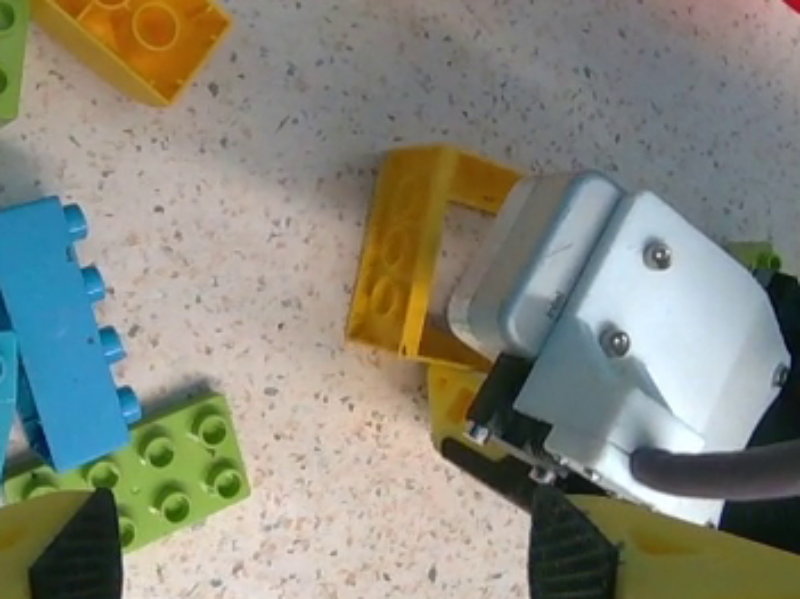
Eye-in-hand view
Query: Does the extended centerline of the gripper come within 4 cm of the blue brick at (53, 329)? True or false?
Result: false
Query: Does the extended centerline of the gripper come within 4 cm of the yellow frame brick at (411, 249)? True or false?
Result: false
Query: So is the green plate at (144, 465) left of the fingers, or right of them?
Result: left
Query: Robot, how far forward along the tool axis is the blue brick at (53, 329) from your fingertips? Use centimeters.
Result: 10.5
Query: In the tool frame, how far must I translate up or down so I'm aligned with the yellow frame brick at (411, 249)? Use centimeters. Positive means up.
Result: -5.6
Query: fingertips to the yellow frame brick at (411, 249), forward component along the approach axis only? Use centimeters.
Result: 16.1
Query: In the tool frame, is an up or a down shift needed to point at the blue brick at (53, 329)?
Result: down
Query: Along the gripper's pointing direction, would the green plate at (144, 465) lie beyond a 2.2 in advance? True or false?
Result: true
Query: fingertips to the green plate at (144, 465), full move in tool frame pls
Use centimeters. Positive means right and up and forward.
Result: -4.9, -9.7, 11.4
